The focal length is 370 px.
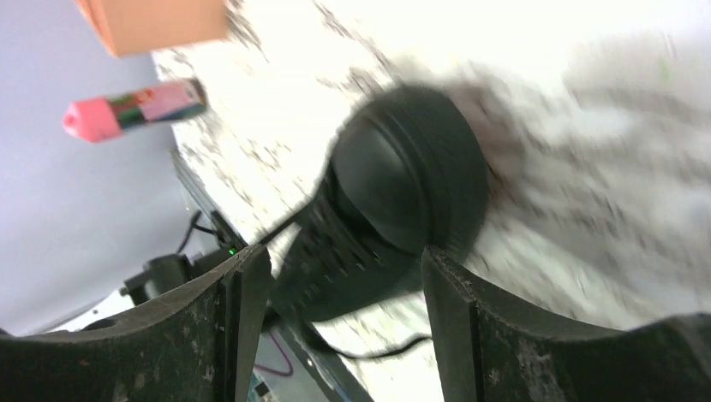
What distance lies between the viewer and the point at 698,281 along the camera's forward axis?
0.371 ft

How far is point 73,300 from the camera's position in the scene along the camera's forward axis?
75.0cm

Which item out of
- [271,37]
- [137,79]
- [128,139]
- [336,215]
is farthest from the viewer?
[128,139]

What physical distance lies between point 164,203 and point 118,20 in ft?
1.865

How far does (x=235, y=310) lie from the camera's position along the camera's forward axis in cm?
10.6

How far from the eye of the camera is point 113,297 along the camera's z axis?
466 mm

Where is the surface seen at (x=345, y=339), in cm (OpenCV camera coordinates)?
(-1.0, 13.7, 36.6)

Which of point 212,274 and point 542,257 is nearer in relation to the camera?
point 212,274

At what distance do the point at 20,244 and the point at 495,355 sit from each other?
82.6 centimetres

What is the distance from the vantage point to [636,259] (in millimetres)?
125

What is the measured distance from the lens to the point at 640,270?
0.125 metres

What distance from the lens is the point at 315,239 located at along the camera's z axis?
0.195m

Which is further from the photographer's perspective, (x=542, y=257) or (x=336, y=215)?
(x=336, y=215)

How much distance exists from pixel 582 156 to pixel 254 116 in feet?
0.904

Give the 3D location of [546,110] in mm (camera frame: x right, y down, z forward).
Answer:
(67, -32, 131)

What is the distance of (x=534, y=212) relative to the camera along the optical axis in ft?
0.489

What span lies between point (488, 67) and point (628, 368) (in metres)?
0.126

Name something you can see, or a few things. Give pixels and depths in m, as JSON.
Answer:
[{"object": "blurred toe cap", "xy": [404, 168], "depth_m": 0.137}, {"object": "pink tube", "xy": [134, 107], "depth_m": 0.383}]
